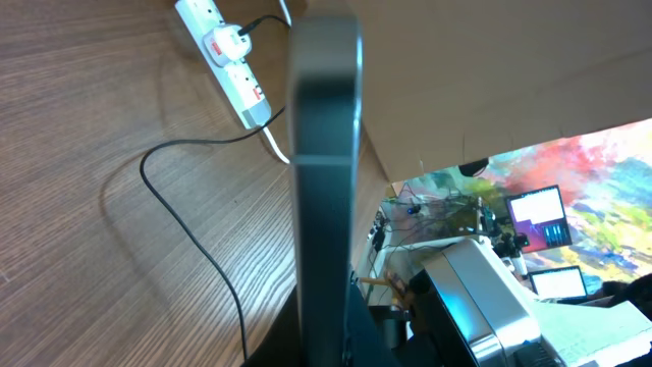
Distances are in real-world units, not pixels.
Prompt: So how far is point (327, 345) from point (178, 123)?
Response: About 42.2 cm.

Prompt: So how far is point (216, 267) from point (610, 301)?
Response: About 38.9 cm.

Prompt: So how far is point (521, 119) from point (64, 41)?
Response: About 83.5 cm.

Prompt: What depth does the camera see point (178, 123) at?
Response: About 42.5 cm.

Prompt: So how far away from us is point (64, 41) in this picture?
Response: About 33.3 cm.

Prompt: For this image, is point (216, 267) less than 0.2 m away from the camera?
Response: No.

